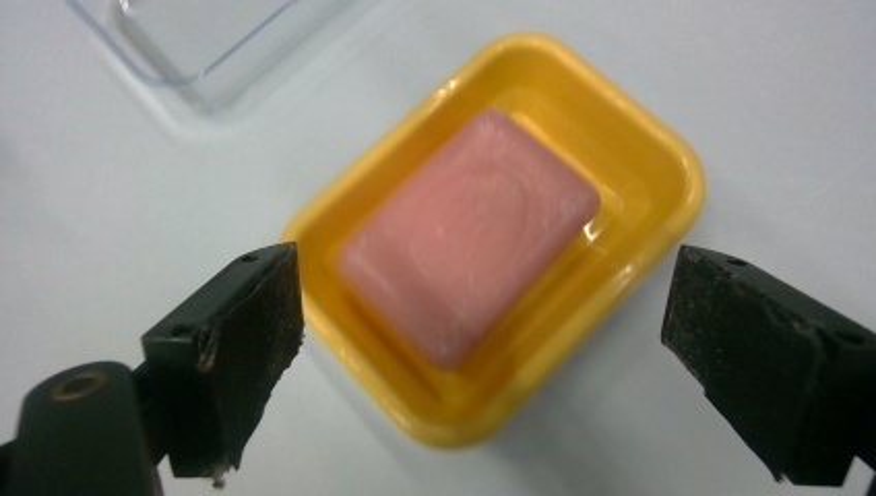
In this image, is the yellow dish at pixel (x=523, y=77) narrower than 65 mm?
No.
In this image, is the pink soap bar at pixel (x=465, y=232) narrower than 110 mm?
Yes.
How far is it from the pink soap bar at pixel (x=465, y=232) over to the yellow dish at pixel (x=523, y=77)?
Close to 7.0 cm.
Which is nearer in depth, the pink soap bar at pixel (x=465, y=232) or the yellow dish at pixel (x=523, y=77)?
The pink soap bar, it seems.
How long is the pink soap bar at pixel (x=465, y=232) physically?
Best guess, 7.3 cm.
